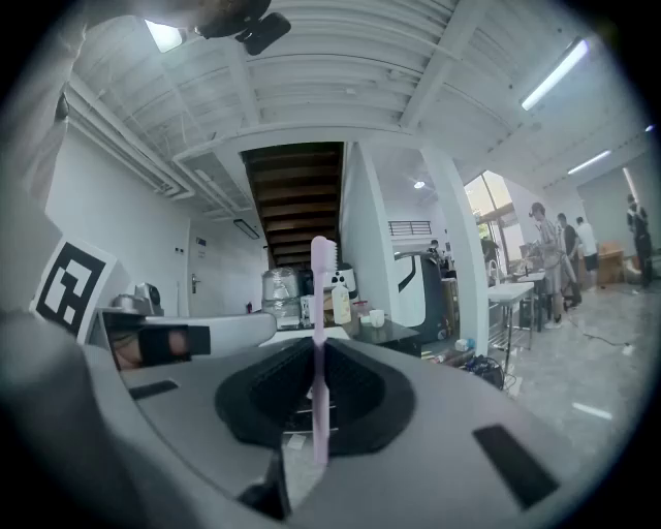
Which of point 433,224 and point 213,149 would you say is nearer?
point 213,149

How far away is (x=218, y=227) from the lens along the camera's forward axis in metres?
2.939

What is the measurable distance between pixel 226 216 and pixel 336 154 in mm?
2344

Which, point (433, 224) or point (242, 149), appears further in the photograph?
point (433, 224)

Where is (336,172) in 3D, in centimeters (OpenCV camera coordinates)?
(13.0, -120.1, 188.1)

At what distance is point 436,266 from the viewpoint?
156.4cm

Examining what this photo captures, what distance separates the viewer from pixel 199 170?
56.03 inches

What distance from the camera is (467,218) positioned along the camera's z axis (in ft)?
3.904

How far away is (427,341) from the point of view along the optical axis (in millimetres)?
1414

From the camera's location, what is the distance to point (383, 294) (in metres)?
1.377

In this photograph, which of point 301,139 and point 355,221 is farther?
point 355,221

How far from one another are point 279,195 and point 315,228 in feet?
2.832

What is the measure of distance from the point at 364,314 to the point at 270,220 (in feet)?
6.393

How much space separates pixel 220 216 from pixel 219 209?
250 mm

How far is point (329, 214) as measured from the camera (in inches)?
95.47

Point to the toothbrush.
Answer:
(320, 278)

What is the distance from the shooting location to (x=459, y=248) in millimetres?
1290

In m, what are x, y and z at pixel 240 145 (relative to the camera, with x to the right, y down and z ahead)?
(-0.901, -1.238, 1.282)
